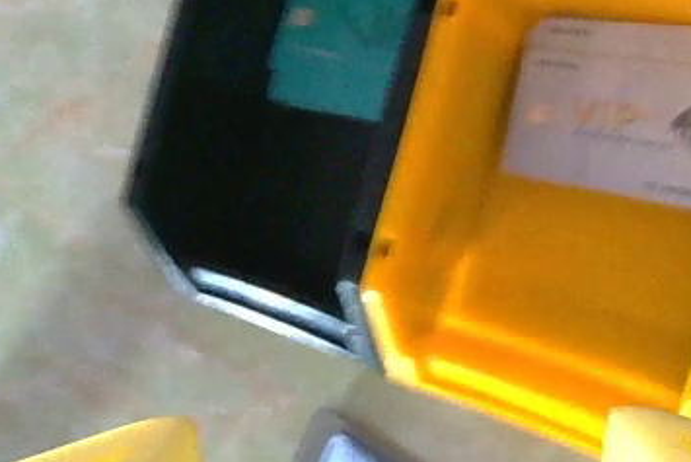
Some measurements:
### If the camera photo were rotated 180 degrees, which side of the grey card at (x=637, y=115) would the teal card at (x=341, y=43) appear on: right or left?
Right

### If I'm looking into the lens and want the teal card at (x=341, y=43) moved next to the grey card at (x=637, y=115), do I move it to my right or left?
Left

